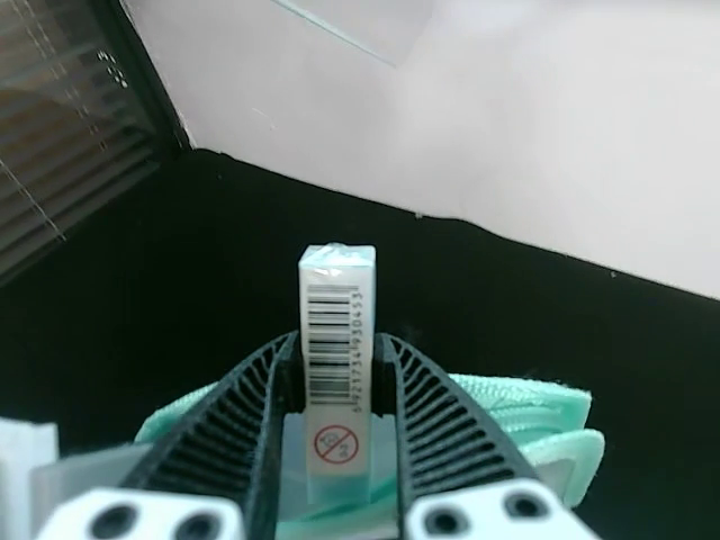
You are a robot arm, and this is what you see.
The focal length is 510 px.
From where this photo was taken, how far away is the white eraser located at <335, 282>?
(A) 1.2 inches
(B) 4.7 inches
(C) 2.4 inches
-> B
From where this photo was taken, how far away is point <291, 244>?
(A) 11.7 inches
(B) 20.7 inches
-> B
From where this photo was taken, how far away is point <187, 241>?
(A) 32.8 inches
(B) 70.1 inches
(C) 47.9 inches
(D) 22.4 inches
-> D
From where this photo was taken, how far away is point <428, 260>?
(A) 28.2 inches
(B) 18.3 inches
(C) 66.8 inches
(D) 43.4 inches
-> B
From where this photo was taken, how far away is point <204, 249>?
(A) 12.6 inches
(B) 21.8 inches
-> B
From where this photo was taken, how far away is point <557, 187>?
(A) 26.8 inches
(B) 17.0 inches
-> B
